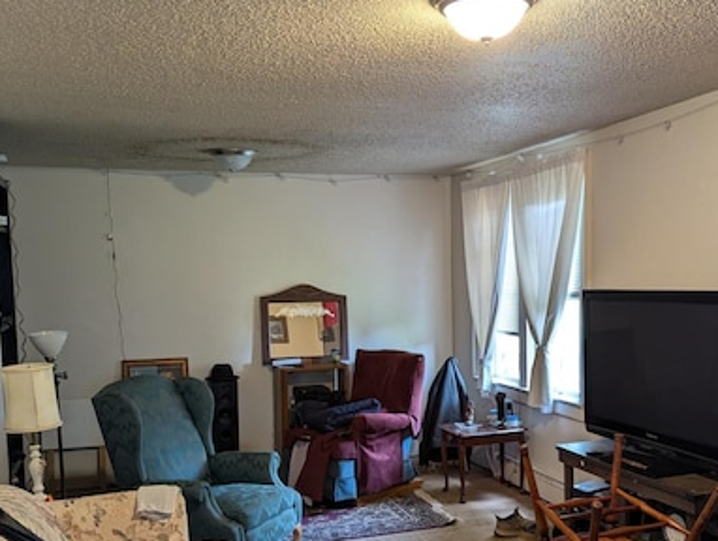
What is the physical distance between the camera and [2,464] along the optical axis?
363 centimetres

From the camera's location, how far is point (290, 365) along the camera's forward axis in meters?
5.88

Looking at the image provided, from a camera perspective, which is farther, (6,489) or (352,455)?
(352,455)

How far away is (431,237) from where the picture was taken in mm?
6343

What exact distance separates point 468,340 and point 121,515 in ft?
11.8

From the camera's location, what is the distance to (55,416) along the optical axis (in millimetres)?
3254

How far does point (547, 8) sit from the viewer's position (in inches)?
95.2

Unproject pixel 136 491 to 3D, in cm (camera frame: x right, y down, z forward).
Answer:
(-93, 92, 321)

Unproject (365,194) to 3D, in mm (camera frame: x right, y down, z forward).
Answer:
(59, -592, 6194)

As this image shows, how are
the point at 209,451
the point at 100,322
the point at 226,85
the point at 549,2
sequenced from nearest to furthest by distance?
the point at 549,2
the point at 226,85
the point at 209,451
the point at 100,322

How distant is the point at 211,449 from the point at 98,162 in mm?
2163

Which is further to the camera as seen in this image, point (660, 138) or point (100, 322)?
point (100, 322)

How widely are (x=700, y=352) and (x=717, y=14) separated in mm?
1421

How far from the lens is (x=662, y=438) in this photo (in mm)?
3448

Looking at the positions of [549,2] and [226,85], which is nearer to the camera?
[549,2]

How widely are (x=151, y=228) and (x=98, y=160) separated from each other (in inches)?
25.5

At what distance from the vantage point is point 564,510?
3160mm

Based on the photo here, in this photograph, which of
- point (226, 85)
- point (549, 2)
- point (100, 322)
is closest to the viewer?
point (549, 2)

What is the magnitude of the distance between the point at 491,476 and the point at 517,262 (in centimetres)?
165

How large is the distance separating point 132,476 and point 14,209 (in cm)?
257

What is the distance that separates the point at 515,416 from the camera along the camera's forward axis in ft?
17.3

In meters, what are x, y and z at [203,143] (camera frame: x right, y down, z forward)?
(-0.91, -0.74, 4.72)

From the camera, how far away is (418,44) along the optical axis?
278 centimetres
